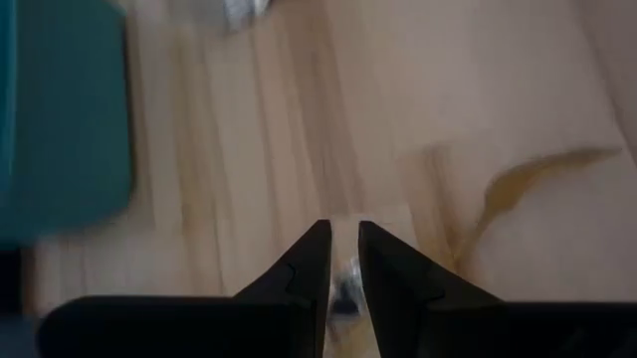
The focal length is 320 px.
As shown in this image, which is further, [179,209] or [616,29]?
[179,209]

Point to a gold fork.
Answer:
(527, 184)

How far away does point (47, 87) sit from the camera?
6.51 inches

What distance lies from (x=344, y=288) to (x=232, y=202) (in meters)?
0.08

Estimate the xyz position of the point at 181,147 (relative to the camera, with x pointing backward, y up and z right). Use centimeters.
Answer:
(-21.2, 2.3, -9.2)

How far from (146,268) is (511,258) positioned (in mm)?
209

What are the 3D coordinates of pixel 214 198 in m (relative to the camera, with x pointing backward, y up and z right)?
(-0.198, -0.010, -0.065)

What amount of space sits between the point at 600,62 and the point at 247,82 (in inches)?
7.12

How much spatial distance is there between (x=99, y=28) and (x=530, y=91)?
0.862 ft

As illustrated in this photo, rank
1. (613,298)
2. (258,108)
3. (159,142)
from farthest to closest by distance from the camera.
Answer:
(159,142) > (258,108) > (613,298)

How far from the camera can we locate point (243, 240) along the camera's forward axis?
0.613ft

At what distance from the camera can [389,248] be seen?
3.21 inches

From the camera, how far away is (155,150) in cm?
21.9

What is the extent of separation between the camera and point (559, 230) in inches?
5.41

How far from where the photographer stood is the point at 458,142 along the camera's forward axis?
15.6 centimetres

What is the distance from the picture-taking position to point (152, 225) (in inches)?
8.29

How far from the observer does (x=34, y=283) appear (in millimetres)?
240
